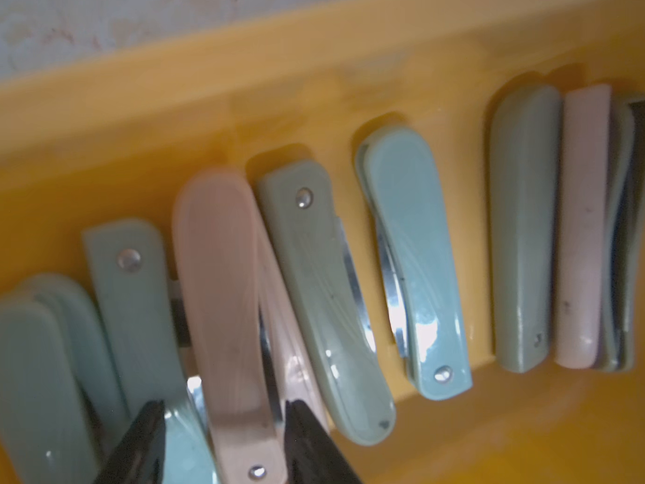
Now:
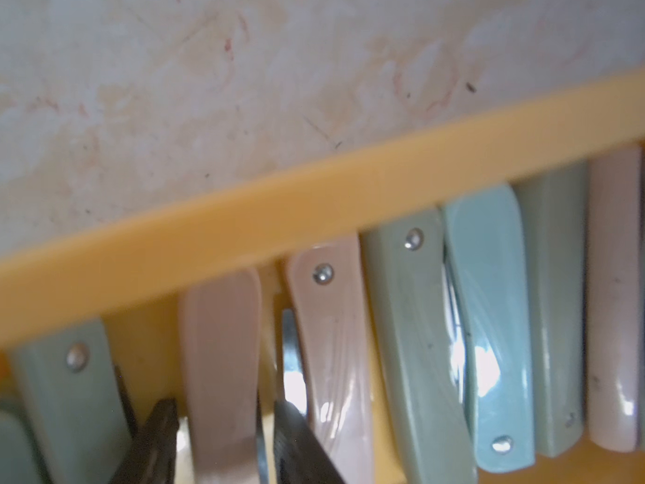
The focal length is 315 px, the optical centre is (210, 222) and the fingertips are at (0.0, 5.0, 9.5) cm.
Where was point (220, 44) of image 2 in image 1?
out of view
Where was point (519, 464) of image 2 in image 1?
[458, 390]
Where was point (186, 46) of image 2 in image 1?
out of view
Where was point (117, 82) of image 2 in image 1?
[128, 17]
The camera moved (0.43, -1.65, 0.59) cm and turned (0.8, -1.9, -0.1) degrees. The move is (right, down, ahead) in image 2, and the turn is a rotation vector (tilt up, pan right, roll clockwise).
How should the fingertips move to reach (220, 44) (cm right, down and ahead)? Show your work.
Match in image 1: out of view, so can't triangulate
Depth by eye ≈ 7.8 cm
Right of the camera ≈ 0.2 cm
Down from the camera ≈ -4.2 cm
From the fingertips = (right, down, depth) - fingertips = (0.2, -4.2, 7.8) - (0.0, 5.0, 9.5) = (0.2, -9.2, -1.7) cm
Between the fingers? no
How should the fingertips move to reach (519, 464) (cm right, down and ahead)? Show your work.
Match in image 1: (458, 390)
Lens distortion: small
With the camera's turn undone = (458, 390) rotated by (-0.8, 1.9, 0.1) degrees = (477, 401)
Shift in y = 401 - 464 = -63 px
Pixels from centre = 401 - 222 = 179 px
Depth = (focal length * move down - pixels from centre * move ahead) / shift = (315 * (-1.65) - 179 * 0.59) / (-63) = (-519.75 - 105.61) / (-63) = -625.36 / (-63) = 9.9 cm
Right of the camera ≈ 9.8 cm
Down from the camera ≈ 7.2 cm
From the fingertips = (right, down, depth) - fingertips = (9.8, 7.2, 9.9) - (0.0, 5.0, 9.5) = (9.8, 2.2, 0.4) cm
Between the fingers? no
